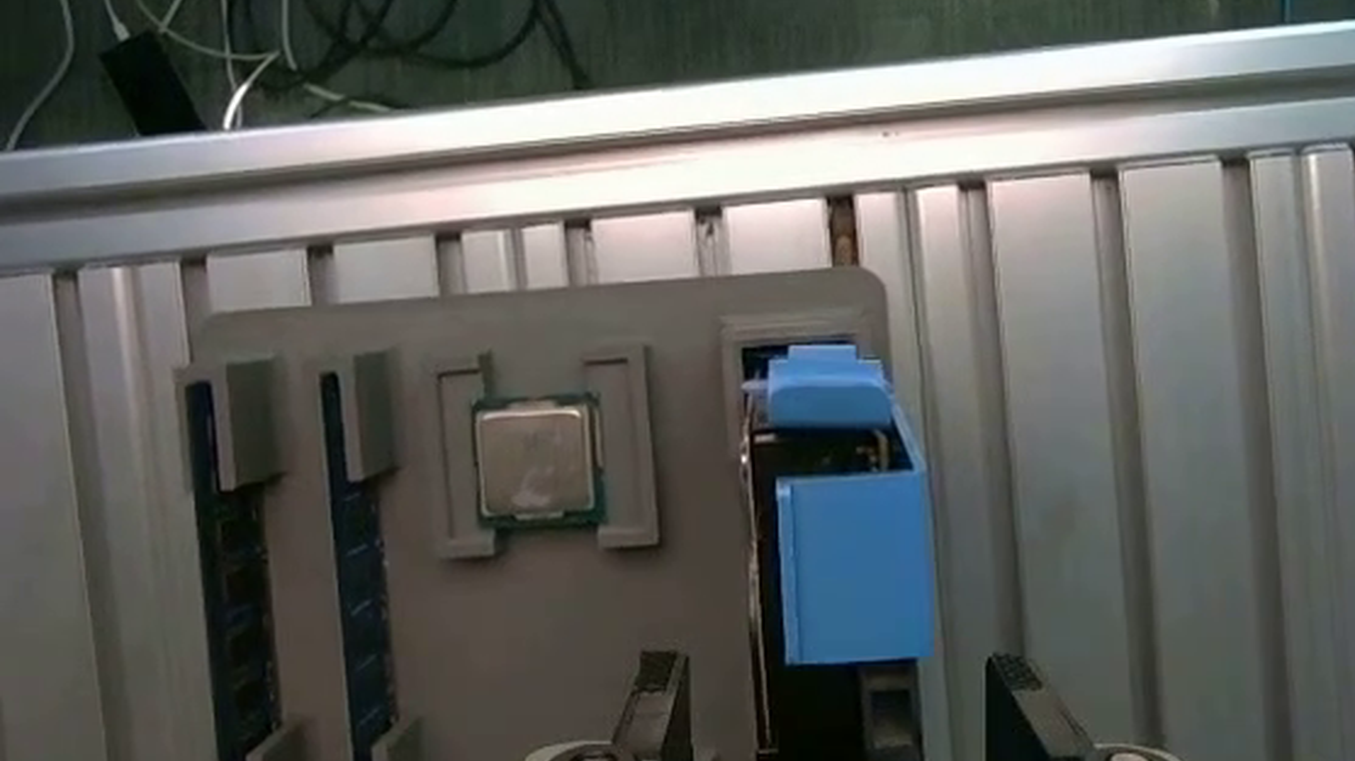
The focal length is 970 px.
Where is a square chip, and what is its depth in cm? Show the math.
Position in the image: (538, 451)
Endpoints: (534, 399), (540, 522)
Size in pixels = sqrt((540 - 534)^2 + (522 - 399)^2) = 123 px
Physical size ≈ 3.6 cm
Depth = focal length * physical size / size in pixels = 970 * 3.6 / 123 = 28.4 cm
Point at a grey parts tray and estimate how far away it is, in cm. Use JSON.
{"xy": [516, 635], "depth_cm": 28.7}
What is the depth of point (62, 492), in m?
0.294
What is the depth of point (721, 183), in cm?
29.2
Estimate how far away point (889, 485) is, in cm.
13.3
